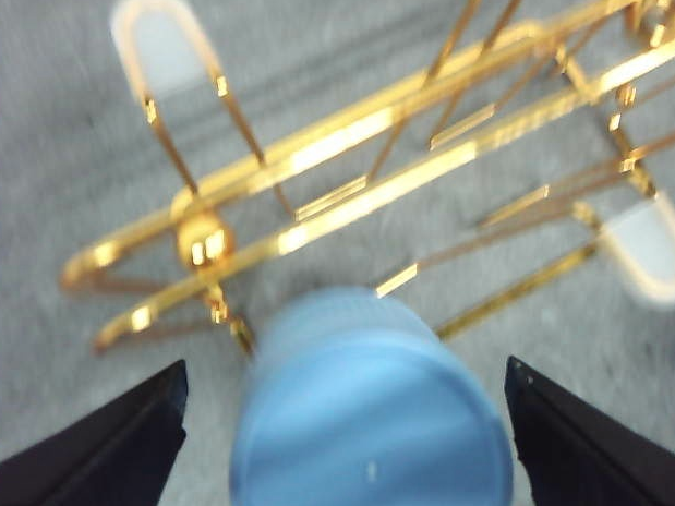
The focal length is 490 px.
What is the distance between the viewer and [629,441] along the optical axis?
0.282ft

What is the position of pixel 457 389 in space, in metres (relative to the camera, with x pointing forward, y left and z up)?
(0.098, -0.024, -0.027)

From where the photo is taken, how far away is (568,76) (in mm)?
279

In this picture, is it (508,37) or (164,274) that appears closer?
(164,274)

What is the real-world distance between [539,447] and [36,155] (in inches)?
10.40

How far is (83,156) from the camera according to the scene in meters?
0.258

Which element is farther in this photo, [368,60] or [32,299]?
[368,60]

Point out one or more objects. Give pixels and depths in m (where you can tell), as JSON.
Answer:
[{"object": "cup", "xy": [366, 421], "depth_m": 0.098}, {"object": "rack", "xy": [345, 137]}]

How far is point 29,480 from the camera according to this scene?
0.076m

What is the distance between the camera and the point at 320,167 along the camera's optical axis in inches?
10.38

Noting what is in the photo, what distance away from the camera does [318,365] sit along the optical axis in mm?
99

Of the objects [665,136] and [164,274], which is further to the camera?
[665,136]

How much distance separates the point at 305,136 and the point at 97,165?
0.352ft

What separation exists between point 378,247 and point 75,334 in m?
0.156

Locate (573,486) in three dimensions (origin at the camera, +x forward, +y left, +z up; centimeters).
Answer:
(9.3, -4.5, -4.4)

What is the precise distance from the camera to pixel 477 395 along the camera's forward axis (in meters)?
0.098

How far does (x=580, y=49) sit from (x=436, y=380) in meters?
0.261

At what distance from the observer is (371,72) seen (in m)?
0.274
